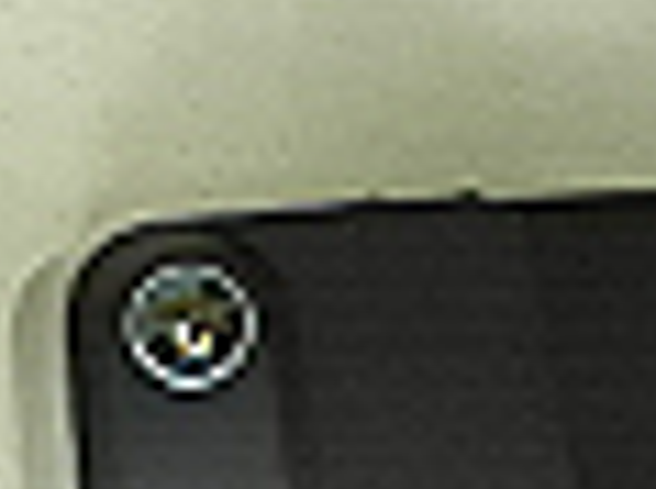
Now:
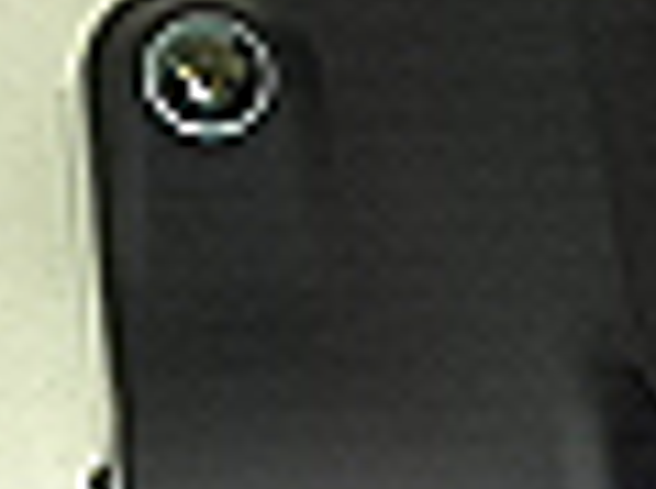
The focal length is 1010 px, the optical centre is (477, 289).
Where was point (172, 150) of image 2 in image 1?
[155, 394]
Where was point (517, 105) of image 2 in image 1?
[481, 343]
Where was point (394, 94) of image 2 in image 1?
[368, 334]
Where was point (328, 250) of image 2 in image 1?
out of view
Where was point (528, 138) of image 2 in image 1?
[491, 376]
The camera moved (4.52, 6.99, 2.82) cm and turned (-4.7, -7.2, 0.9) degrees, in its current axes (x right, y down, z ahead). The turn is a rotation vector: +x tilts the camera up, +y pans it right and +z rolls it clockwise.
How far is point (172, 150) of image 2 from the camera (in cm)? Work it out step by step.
Match in image 1: (155, 394)
Lens distortion: small
Corrected for the turn = (155, 394) rotated by (4.7, 7.2, -0.9) degrees = (292, 313)
Disparity in y = 313 − 150 = 163 px
Pixels from centre = 313 − 289 = 24 px
Depth = (focal length × move down − pixels from centre × move ahead) / disparity = (1010 × 6.99 − 24 × 2.82) / 163 = (7059.9 − 67.68) / 163 = 6992.22 / 163 = 42.9 cm
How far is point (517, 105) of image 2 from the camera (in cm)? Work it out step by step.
Match in image 1: (481, 343)
Lens distortion: small
Corrected for the turn = (481, 343) rotated by (4.7, 7.2, -0.9) degrees = (609, 259)
Disparity in y = 259 − 105 = 154 px
Pixels from centre = 259 − 289 = -30 px
Depth = (focal length × move down − pixels from centre × move ahead) / disparity = (1010 × 6.99 − (-30) × 2.82) / 154 = (7059.9 − (-84.6)) / 154 = 7144.5 / 154 = 46.4 cm
